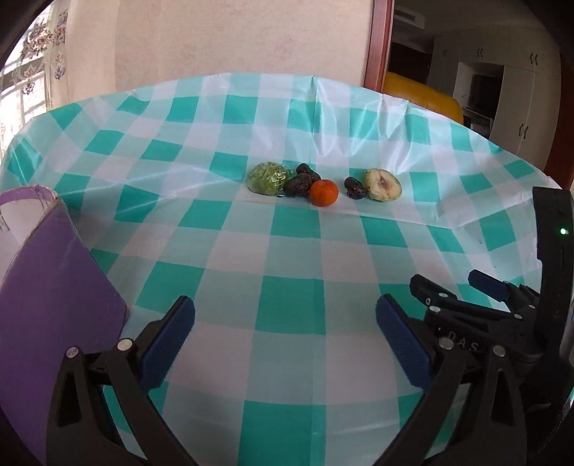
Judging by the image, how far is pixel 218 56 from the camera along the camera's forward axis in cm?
56.4

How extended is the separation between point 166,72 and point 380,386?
3.427 feet

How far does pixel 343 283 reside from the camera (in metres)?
0.20

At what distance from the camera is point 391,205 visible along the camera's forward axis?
1.045 ft

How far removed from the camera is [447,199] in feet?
1.02

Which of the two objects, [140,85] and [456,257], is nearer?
[456,257]

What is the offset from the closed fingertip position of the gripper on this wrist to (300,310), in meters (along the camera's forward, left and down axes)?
(0.049, -0.012, 0.028)

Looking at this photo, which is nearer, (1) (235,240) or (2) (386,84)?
(1) (235,240)

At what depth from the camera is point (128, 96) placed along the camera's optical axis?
0.979ft

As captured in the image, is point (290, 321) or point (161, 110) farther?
point (161, 110)

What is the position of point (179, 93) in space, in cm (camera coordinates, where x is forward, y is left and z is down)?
(32.4, 20.5, -27.3)

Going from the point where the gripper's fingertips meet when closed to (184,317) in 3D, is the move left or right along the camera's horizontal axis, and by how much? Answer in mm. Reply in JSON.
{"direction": "left", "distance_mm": 48}

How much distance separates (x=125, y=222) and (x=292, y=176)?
0.25 m

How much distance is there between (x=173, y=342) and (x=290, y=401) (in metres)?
0.10

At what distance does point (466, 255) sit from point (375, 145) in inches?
9.50

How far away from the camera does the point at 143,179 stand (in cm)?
25.4

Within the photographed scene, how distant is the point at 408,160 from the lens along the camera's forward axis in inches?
13.24

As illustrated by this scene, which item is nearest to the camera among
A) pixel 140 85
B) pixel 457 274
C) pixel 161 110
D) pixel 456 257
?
pixel 457 274

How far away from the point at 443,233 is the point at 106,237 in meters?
0.48

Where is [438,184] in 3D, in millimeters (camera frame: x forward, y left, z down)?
(325, -276, -93)

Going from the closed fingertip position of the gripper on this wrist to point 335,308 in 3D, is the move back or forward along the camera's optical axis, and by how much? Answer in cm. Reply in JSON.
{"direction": "forward", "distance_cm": 5.2}

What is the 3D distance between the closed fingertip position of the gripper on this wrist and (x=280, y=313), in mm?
55

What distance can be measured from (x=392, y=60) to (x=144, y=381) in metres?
4.72

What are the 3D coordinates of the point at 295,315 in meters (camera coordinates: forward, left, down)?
(0.175, -0.008, 0.066)

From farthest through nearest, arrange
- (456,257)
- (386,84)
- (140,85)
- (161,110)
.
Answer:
(386,84) > (140,85) > (161,110) > (456,257)

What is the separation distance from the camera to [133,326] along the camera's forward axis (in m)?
0.15

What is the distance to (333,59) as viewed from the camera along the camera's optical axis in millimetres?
535
